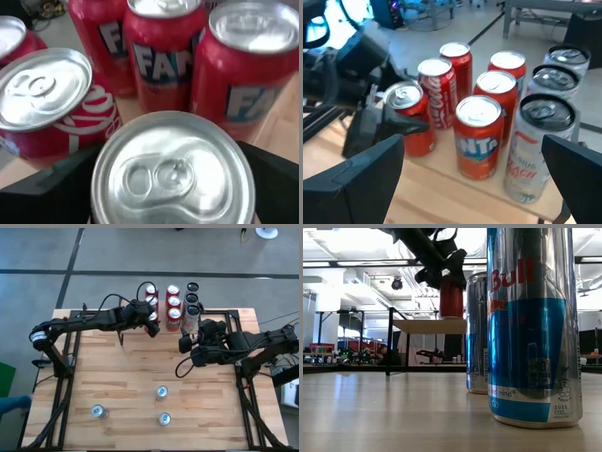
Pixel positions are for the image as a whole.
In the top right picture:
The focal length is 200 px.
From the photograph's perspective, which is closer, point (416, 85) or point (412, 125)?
point (412, 125)

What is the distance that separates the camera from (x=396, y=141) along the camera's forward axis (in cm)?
9.6

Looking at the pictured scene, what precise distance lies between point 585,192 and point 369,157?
0.08 m

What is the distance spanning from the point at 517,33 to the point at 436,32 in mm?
1235

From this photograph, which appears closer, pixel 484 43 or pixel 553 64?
pixel 553 64

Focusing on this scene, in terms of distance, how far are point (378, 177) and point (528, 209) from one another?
264 millimetres

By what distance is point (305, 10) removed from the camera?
178 mm

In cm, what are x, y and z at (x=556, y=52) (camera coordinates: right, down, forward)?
(14.8, -8.5, 28.2)

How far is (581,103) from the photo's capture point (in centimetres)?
179.1

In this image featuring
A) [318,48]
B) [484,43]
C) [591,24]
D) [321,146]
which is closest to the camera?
[318,48]

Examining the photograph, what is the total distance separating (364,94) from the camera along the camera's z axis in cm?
24.8

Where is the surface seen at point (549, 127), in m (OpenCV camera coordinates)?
(0.089, 0.014, 0.184)

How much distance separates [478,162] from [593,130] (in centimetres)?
167.9

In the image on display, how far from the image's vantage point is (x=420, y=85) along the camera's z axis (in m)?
0.34

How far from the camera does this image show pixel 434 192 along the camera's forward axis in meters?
0.46

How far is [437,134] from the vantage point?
391 mm

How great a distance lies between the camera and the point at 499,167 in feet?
1.07

